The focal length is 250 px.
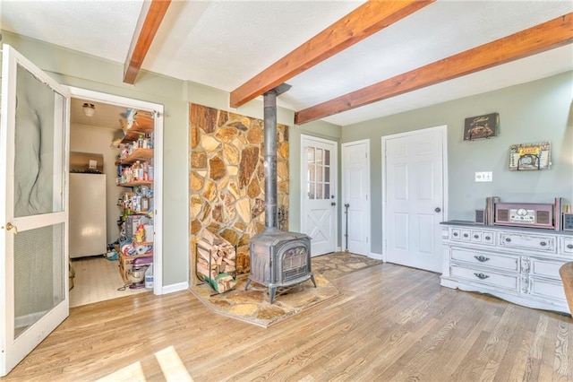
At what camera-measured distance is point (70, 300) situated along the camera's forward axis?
2760mm

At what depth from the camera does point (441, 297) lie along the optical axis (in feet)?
9.62

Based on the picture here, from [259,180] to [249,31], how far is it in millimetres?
2093

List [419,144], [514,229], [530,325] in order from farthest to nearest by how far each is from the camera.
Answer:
1. [419,144]
2. [514,229]
3. [530,325]

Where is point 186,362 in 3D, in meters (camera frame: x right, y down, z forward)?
(-0.70, 1.21, 1.79)

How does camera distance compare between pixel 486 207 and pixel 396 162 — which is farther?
pixel 396 162

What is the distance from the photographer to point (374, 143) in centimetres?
459

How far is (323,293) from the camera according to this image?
2961 millimetres

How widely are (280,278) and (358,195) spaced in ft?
8.85

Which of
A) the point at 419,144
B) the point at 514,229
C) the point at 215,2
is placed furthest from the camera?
the point at 419,144

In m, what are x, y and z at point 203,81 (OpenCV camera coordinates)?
(-1.03, -1.36, 3.15)

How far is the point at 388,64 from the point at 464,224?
2155mm

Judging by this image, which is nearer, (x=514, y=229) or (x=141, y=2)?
(x=141, y=2)

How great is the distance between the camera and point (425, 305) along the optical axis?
8.92 ft

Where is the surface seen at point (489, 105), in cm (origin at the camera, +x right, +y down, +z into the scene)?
(268, -113, 337)

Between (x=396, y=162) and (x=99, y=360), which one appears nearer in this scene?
(x=99, y=360)

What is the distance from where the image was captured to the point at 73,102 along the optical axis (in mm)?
3727

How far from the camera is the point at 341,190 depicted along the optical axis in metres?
5.11

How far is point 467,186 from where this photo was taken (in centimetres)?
355

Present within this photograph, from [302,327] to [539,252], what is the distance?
2.57m

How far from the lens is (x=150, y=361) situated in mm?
1801

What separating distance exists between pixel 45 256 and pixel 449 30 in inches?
154

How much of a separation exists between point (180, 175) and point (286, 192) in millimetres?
1720
